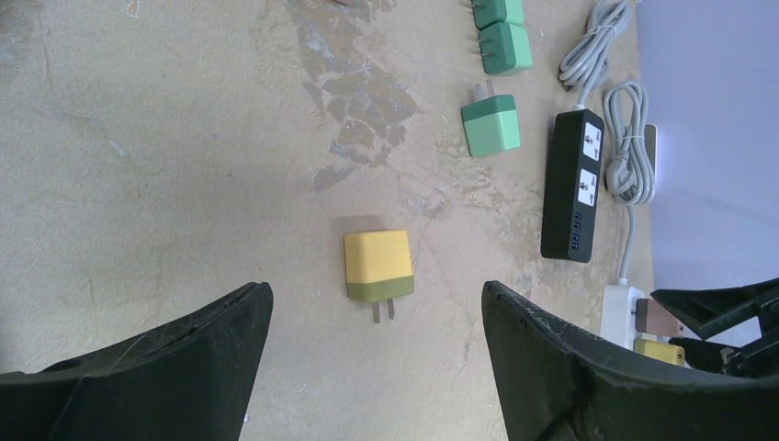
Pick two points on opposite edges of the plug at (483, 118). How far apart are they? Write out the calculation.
Real span ≈ 4.5 cm
Endpoints: (463, 122), (516, 112)
Span in the image = √((516 − 463)² + (122 − 112)²) = 54 px
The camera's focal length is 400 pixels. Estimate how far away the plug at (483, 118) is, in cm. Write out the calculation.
Depth = focal length × real span ÷ span in the image = 400 × 4.5 ÷ 54 = 33.3 cm
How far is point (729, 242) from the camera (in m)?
0.57
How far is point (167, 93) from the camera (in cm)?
20.6
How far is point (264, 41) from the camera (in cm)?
24.0
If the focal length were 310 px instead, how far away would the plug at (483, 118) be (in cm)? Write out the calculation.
Depth = focal length × real span ÷ span in the image = 310 × 4.5 ÷ 54 = 25.8 cm
